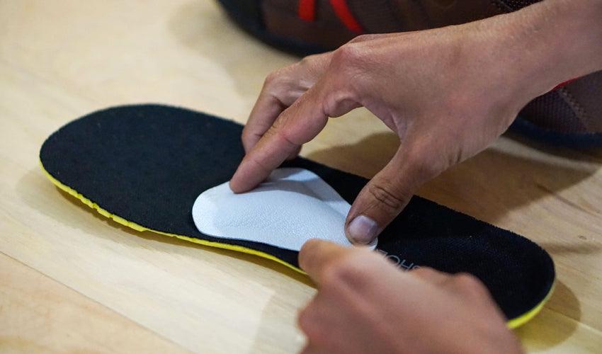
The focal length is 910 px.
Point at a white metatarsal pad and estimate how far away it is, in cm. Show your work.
Location: (275, 212)
Endpoints: (192, 213), (348, 210)
Size in pixels = √((348 − 192)² + (213 − 210)²) = 156 px
True size ≈ 7.7 cm
Depth = focal length × true size ÷ size in pixels = 910 × 7.7 ÷ 156 = 44.9 cm
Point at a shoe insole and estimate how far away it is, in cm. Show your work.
Location: (209, 154)
Endpoints: (47, 140), (553, 278)
Size in pixels = √((553 − 47)² + (278 − 140)²) = 524 px
True size ≈ 26.8 cm
Depth = focal length × true size ÷ size in pixels = 910 × 26.8 ÷ 524 = 46.5 cm
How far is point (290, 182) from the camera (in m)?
0.475
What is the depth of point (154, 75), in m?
0.588
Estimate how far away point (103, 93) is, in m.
0.565
